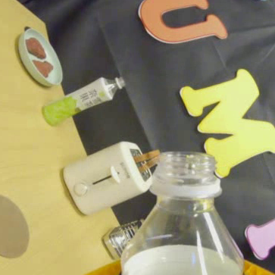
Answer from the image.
how far apart the coaster near (x=2, y=225) and the bottle near (x=182, y=267)
(in cm)
=> Roughly 33.7 centimetres
In the actual world, point (x=64, y=150) is how far from point (x=53, y=155) (cm)?
=> Roughly 6.2 centimetres
Not the pixel distance, the real one: how far is point (x=98, y=221) from point (x=114, y=44) (cm)?
=> Roughly 66.3 centimetres
